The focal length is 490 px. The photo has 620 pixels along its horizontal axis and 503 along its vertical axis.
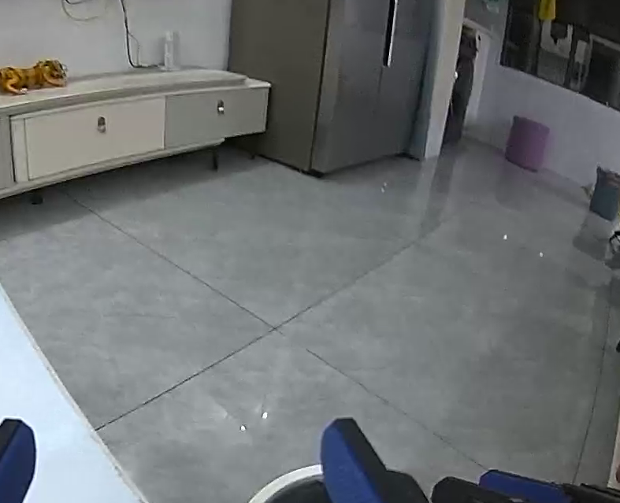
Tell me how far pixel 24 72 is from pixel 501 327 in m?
1.69

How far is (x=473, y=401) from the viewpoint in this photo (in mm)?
1044

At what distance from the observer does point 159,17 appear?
179.2 cm

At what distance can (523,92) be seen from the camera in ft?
11.56

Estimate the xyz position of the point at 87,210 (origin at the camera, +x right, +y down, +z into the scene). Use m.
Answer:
(-0.738, -0.148, 1.498)

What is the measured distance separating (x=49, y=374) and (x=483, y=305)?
138.1cm

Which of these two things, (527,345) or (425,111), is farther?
(425,111)

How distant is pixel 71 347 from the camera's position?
0.92m

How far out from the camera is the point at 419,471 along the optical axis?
2.741 feet

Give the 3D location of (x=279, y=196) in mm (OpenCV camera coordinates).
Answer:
(-116, -214, 1884)

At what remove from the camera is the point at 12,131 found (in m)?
1.21

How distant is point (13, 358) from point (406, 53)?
243.9cm

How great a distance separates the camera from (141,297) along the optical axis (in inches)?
44.54

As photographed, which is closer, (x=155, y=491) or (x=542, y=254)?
(x=155, y=491)

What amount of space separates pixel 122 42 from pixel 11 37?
1.568ft

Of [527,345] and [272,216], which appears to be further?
[272,216]

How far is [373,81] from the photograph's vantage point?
218.4 centimetres
